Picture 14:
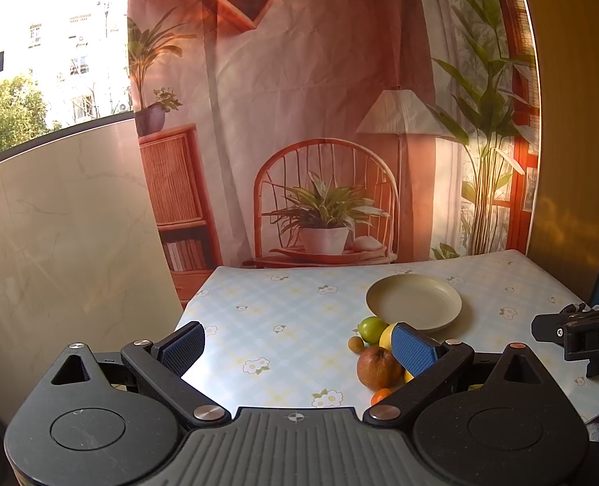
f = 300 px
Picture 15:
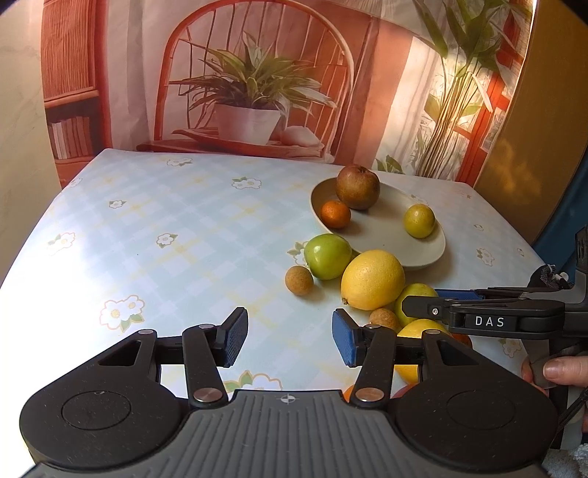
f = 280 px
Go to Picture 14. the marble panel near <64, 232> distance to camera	76.5 cm.
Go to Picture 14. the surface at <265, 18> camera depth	61.2 cm.
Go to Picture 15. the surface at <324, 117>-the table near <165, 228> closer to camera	The table near <165, 228>.
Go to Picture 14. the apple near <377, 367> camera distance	37.2 cm.
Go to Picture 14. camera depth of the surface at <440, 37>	59.1 cm.
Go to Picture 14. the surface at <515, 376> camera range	7.4 cm.
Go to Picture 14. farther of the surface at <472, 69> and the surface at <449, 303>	The surface at <472, 69>.
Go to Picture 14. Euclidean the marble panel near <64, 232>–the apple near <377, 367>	99.4 cm.
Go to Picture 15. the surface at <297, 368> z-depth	20.6 cm.
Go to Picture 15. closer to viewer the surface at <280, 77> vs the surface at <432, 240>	The surface at <432, 240>.
